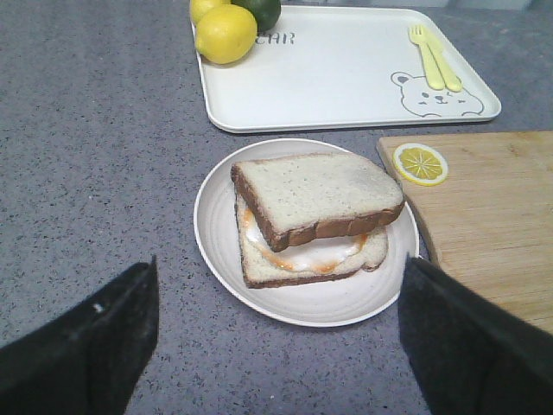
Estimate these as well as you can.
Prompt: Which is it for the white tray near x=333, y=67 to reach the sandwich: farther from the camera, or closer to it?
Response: Closer

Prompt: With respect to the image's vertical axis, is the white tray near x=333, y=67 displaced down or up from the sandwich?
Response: Up

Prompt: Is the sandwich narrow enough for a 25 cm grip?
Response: Yes

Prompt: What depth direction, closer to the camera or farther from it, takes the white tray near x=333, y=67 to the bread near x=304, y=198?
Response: Closer

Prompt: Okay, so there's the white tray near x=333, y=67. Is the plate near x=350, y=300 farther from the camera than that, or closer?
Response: Closer

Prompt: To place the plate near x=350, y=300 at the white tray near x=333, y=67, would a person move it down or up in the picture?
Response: Up

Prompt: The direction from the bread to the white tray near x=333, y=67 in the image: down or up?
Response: Up

